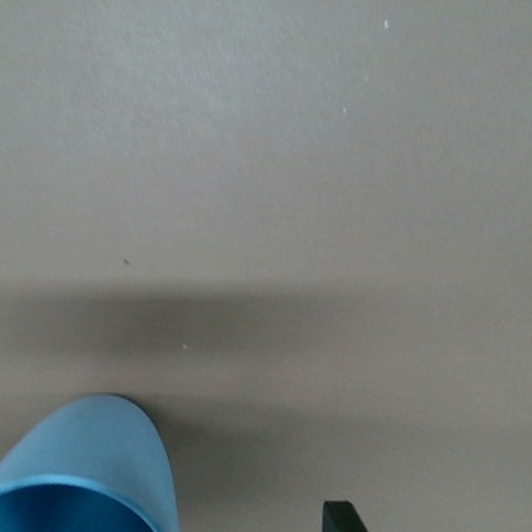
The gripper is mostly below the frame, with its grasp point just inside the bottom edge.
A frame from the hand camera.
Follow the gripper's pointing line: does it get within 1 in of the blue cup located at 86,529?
no
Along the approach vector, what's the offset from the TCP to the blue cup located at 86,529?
3.3 in
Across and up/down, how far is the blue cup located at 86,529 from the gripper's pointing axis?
left 1.4 in; down 1.9 in
